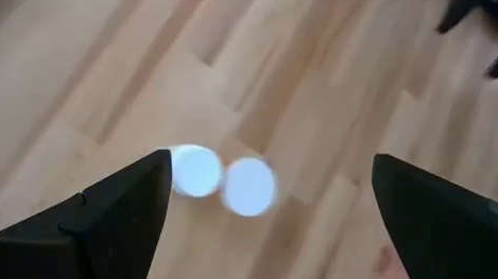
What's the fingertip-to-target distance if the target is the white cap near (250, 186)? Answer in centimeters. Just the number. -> 16.3
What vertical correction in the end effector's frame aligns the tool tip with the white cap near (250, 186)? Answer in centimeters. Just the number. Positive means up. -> -9.1
